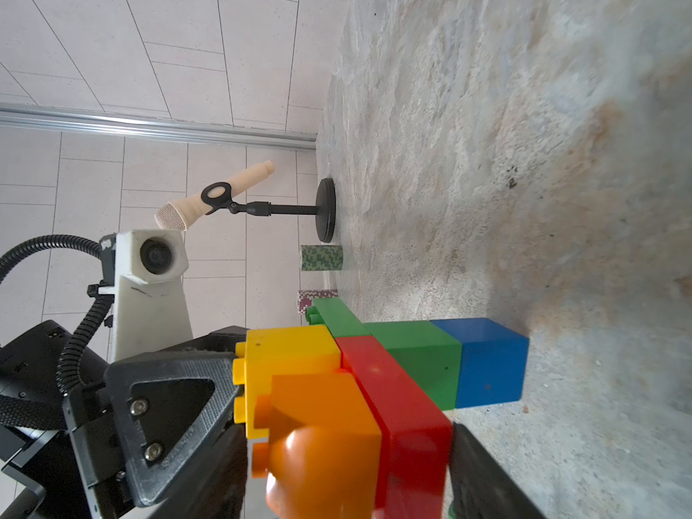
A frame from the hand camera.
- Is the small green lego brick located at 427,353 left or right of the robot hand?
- right
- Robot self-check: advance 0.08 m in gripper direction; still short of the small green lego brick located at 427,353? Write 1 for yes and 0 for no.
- 0
